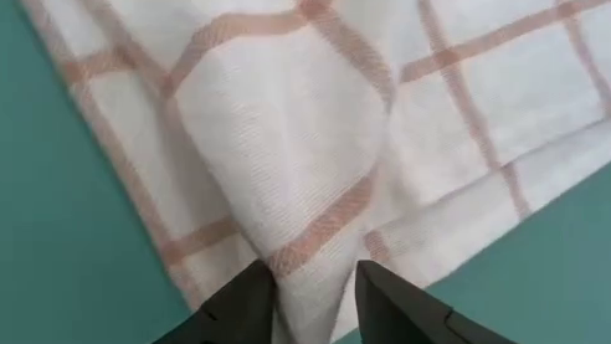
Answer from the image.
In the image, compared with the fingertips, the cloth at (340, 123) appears higher.
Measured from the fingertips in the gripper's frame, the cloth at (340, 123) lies 0.009 m to the right, 0.038 m up and 0.020 m forward.
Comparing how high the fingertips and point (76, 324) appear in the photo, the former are higher.
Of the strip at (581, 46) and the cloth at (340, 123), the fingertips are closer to the cloth.
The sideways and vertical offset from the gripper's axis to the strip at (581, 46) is 0.110 m to the right and 0.060 m up.
